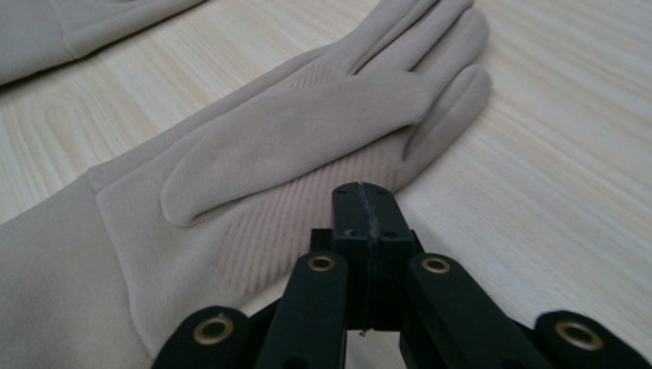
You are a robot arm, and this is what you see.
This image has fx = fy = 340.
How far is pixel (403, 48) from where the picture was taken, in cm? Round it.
I'd estimate 15 cm.

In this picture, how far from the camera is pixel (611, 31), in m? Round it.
Estimated at 0.16 m.

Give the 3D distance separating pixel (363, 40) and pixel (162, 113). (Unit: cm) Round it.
Estimated: 10 cm.

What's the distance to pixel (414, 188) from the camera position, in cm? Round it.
It's roughly 12 cm from the lens.

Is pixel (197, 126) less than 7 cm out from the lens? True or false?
false

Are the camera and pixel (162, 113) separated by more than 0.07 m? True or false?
true

